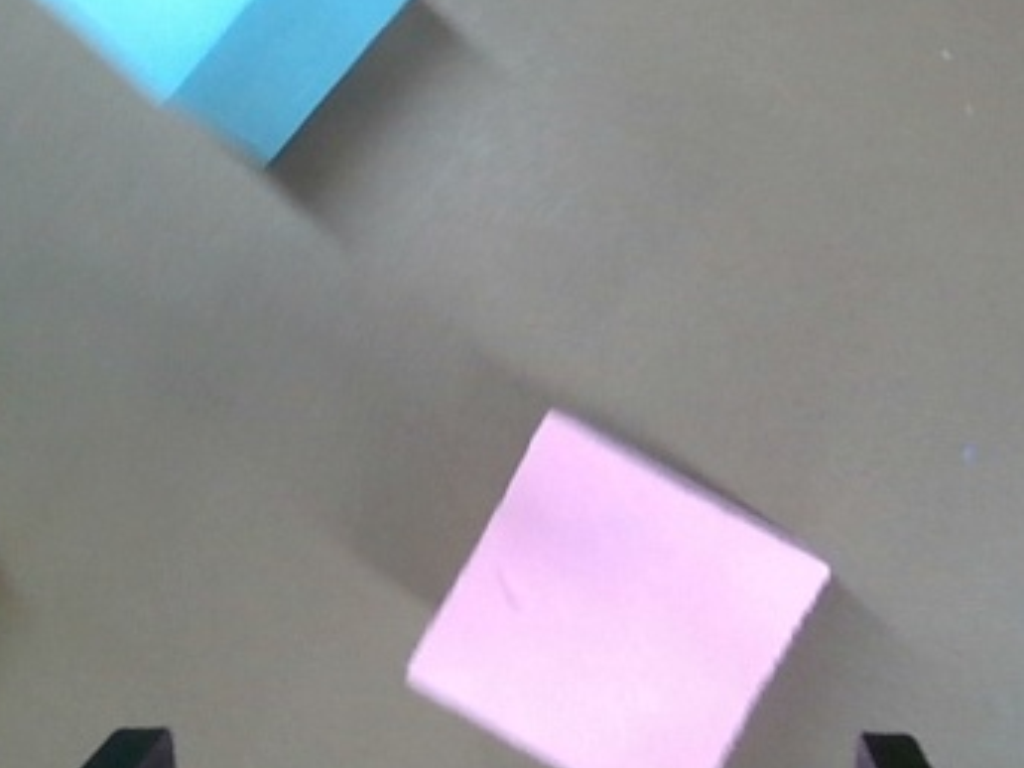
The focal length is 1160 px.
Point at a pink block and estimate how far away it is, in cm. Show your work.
Location: (614, 629)
Edge pixels: (476, 547), (755, 700)
Size in pixels = √((755 - 476)² + (700 - 547)²) = 318 px
Actual size ≈ 6.1 cm
Distance = focal length · actual size / size in pixels = 1160 · 6.1 / 318 = 22.3 cm
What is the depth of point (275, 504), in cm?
28.9
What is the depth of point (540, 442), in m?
0.225
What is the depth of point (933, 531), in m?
0.273
